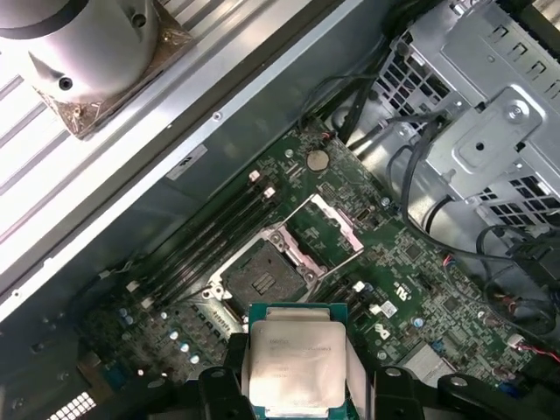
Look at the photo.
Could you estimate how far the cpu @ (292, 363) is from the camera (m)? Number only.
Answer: 0.154
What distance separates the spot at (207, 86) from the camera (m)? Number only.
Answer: 0.363
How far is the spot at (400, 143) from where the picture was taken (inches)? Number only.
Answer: 13.5
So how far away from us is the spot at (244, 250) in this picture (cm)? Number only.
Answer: 32.2
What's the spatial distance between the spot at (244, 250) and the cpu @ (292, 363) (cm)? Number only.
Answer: 17.5
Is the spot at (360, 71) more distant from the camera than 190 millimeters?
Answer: Yes
